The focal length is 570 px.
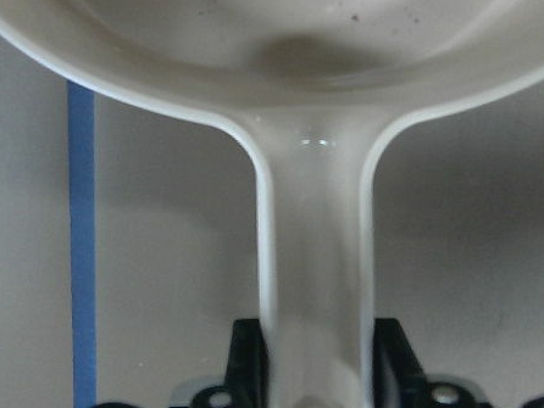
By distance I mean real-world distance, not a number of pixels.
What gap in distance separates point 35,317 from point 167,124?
3.90 inches

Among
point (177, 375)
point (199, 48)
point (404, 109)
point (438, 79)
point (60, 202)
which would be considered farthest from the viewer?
point (177, 375)

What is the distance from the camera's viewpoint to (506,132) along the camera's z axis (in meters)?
0.22

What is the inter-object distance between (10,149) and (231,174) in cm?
8.5

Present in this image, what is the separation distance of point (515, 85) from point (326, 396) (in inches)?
3.79

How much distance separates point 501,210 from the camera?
0.23 metres

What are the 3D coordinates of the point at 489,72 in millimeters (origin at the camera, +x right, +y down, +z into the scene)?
(62, -37, 161)

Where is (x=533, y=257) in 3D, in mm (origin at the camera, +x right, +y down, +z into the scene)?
(108, 22, 233)

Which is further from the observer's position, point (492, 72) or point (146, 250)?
point (146, 250)

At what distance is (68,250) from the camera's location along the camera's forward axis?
23.0cm

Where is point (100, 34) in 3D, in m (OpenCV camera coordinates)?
(-0.058, -0.057, 0.193)

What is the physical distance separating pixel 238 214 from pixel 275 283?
78 millimetres

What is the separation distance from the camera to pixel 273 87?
0.637ft

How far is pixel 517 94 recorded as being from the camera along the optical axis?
216 mm

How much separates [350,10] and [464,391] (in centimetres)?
13.9

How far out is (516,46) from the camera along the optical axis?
17.1 centimetres

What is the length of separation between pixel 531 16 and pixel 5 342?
23.7cm

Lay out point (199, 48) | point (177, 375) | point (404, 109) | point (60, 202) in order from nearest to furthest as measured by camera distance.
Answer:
point (404, 109) < point (199, 48) < point (60, 202) < point (177, 375)

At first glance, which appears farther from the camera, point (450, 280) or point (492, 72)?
point (450, 280)

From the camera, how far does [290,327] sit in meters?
0.15

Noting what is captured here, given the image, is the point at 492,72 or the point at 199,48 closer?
the point at 492,72

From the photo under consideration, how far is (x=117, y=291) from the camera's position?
9.26 inches

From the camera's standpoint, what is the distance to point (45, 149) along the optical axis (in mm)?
220
